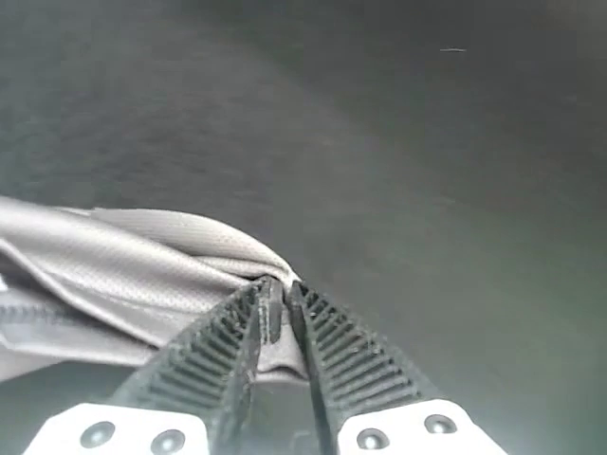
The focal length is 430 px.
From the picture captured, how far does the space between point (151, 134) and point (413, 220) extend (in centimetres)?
14.4

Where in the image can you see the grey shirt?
[143, 275]

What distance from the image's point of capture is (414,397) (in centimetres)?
8.7

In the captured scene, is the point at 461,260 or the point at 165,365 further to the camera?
the point at 461,260

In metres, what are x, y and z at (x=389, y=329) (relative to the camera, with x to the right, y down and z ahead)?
(0.046, 0.056, 0.224)

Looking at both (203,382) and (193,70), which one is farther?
(193,70)

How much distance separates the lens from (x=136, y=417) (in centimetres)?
7.6

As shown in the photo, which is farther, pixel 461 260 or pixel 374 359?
pixel 461 260

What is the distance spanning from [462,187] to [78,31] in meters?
0.218

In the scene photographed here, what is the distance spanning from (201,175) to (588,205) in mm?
212

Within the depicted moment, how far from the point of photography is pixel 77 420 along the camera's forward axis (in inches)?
2.97

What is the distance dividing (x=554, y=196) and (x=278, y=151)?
0.154 meters

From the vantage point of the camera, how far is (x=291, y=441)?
0.209 m

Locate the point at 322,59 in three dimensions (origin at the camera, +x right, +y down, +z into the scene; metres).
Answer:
(0.013, -0.087, 0.233)

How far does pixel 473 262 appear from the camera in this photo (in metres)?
0.232

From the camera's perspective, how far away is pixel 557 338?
233mm

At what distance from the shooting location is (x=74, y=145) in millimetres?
219

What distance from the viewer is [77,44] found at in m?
0.223
